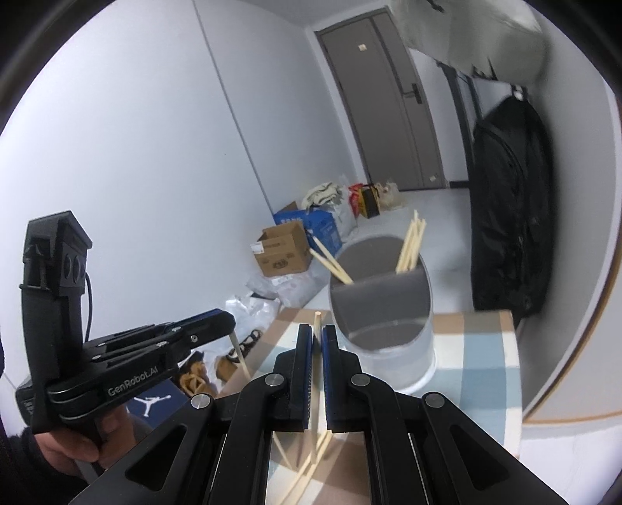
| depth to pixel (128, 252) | 76.8 cm |
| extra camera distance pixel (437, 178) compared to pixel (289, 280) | 87.2 cm |
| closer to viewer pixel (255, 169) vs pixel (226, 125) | Pixel (226, 125) |
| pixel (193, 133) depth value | 96.2 cm |
